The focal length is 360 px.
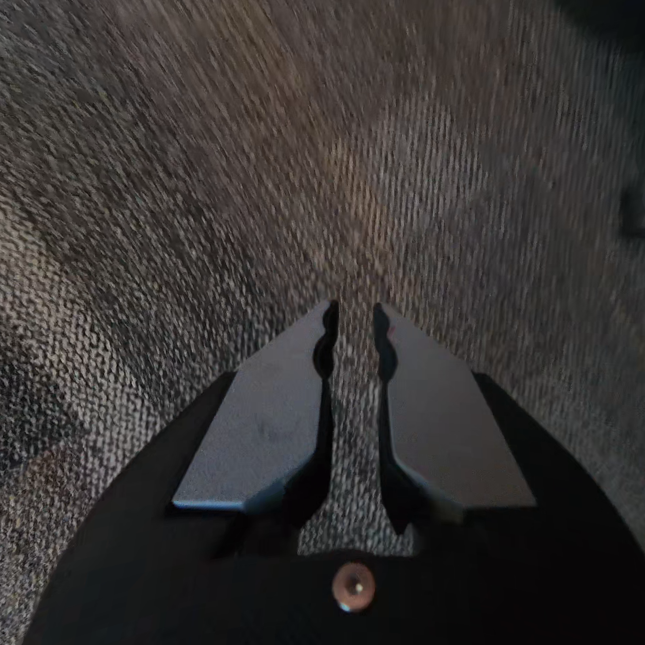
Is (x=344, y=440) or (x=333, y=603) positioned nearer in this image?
(x=333, y=603)

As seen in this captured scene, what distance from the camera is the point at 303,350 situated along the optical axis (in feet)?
0.34

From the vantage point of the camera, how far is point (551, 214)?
13.69 inches

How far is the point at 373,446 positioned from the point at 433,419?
28.5 centimetres

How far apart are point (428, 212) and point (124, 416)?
0.35m

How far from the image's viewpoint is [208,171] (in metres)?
0.35

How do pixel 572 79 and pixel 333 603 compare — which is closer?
pixel 333 603

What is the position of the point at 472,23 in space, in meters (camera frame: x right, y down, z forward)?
(0.153, -0.296, 0.355)

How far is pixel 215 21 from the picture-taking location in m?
0.36

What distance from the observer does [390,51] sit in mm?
355

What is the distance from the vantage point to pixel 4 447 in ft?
1.14

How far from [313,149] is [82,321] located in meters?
0.27

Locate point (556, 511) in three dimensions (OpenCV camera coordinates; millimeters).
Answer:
(42, 34, 57)

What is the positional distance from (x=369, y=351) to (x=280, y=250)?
0.425ft

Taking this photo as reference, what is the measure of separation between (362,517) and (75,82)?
48.3 cm

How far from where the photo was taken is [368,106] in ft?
1.16

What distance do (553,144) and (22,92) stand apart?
0.50m

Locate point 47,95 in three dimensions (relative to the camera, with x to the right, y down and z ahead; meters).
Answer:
(-0.240, -0.200, 0.356)

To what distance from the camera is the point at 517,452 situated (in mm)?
68

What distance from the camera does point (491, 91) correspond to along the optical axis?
0.35 metres
